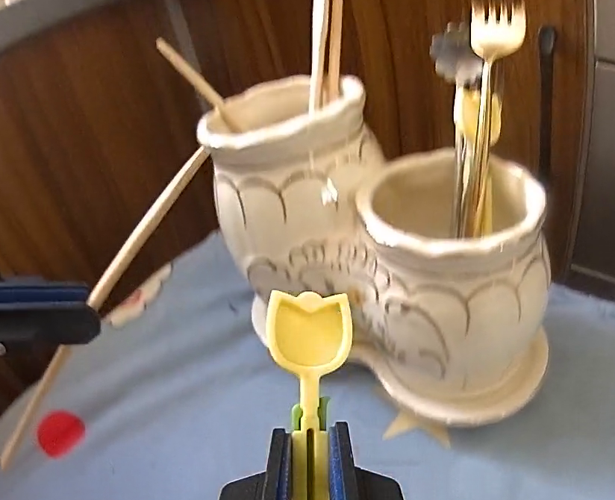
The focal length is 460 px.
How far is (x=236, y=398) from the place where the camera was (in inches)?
10.52

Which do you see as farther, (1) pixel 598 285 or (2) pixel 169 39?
(2) pixel 169 39

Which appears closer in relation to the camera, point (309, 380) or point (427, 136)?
point (309, 380)

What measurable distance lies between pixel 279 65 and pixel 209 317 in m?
0.316

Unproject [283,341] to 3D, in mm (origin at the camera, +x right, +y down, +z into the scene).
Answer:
(-7, 26, 129)

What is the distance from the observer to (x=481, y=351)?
17.8 cm

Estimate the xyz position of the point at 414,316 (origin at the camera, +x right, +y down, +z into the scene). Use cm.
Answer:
(4.3, 2.6, 17.9)

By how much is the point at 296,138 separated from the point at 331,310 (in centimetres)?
8.4

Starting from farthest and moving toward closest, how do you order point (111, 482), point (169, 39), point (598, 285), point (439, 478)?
point (169, 39), point (598, 285), point (111, 482), point (439, 478)

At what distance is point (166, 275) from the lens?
1.252 feet

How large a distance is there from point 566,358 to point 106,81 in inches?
21.03

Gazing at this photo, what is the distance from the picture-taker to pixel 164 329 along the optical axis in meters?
0.329

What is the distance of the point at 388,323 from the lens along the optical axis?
7.54 inches

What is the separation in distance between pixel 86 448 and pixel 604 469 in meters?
0.309

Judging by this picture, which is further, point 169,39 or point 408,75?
point 169,39

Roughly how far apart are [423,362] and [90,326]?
0.138 metres

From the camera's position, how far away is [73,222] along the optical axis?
49.5 centimetres

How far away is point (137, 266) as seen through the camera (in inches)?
22.86

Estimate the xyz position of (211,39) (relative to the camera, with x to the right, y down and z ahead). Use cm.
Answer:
(-11.9, -27.0, 53.1)

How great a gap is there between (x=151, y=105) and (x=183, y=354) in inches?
14.63

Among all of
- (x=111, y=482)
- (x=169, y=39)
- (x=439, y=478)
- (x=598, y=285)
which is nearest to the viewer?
(x=439, y=478)

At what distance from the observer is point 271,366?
0.925 ft

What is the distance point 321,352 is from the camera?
127 mm
